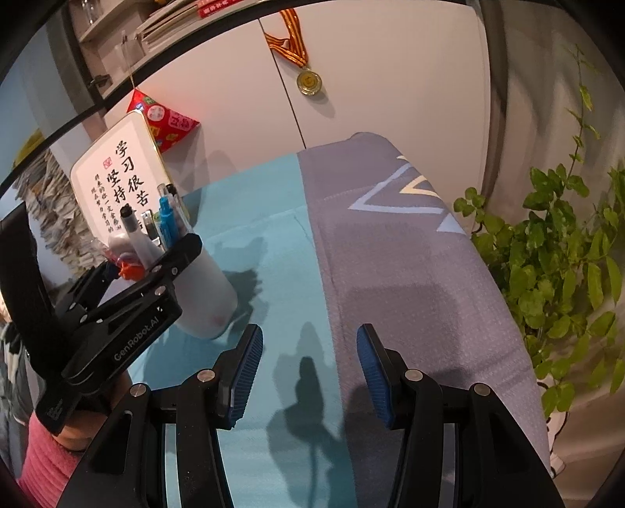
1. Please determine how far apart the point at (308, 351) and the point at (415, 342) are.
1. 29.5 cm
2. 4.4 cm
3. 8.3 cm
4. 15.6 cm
3
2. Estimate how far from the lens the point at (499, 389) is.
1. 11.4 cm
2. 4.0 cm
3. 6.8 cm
1
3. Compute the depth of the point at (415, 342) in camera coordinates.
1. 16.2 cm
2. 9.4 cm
1
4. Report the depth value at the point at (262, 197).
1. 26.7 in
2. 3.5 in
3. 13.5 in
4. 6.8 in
3
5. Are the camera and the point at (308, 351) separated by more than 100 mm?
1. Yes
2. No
1
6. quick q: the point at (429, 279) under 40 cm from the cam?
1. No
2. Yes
2
